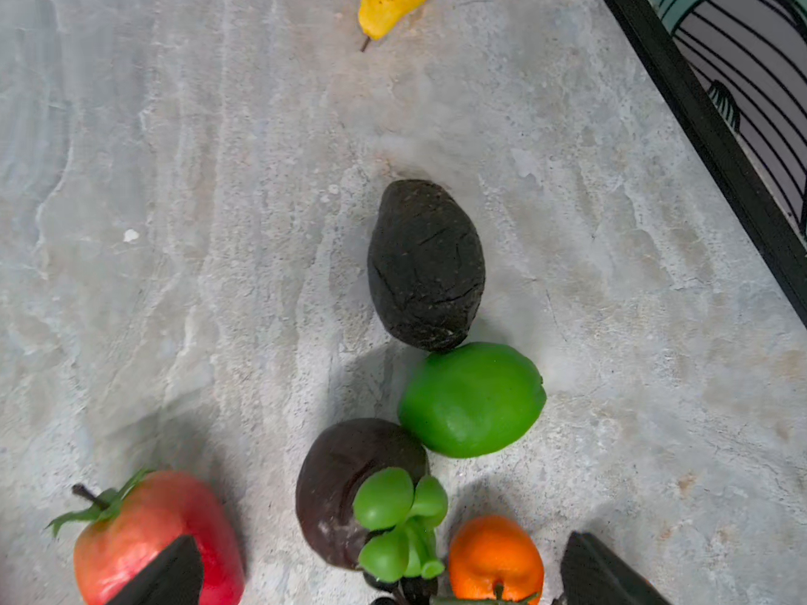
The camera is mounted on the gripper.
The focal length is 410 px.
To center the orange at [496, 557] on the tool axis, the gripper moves 5.2 centimetres to the right and 7.8 centimetres down.
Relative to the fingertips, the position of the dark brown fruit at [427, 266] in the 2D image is higher.
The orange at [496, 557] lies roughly 10.8 centimetres from the fingertips.
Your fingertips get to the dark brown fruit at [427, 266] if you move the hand 2.2 centimetres to the right, 2.9 centimetres up and 10.4 centimetres forward.
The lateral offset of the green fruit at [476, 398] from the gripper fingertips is 4.2 centimetres to the right.
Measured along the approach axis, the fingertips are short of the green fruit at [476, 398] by 7.9 centimetres.
